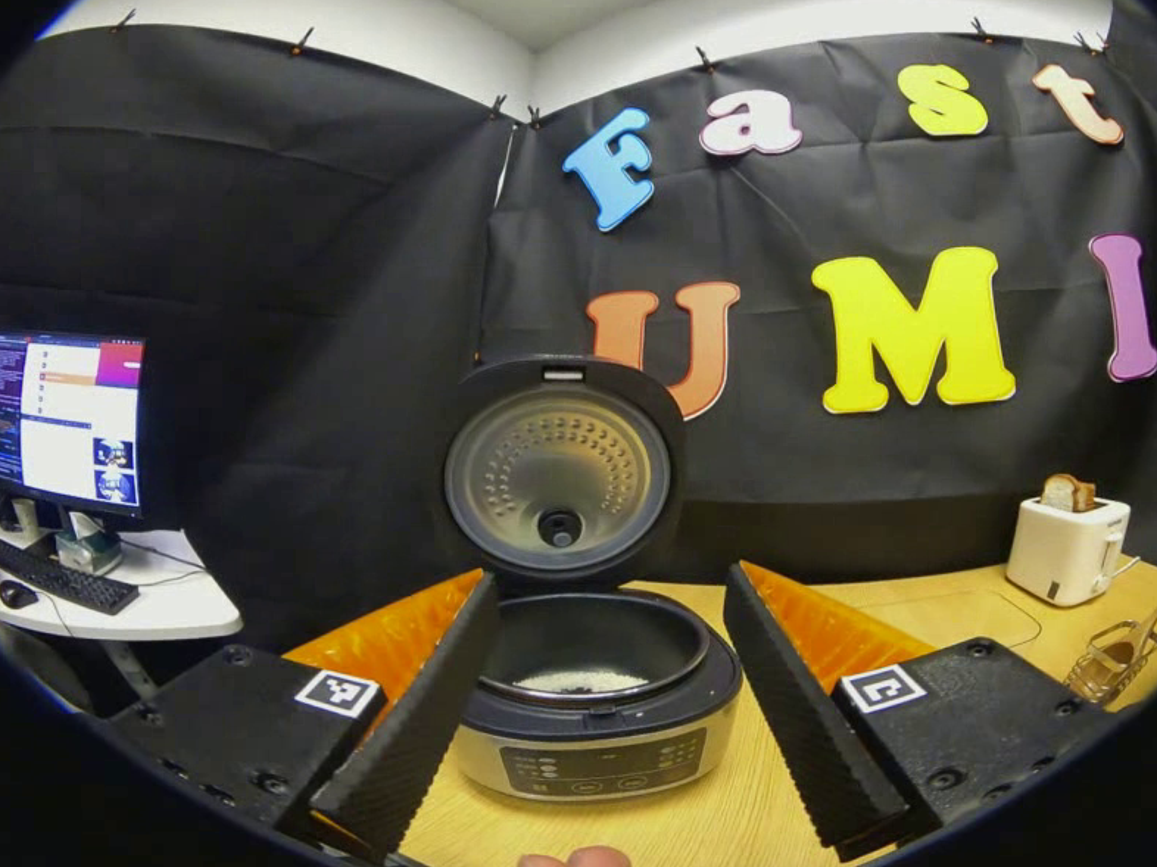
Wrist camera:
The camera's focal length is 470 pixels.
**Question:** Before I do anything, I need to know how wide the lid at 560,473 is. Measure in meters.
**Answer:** Looks like 0.193 m.

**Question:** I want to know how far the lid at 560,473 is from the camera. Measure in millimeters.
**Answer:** Around 369 mm.

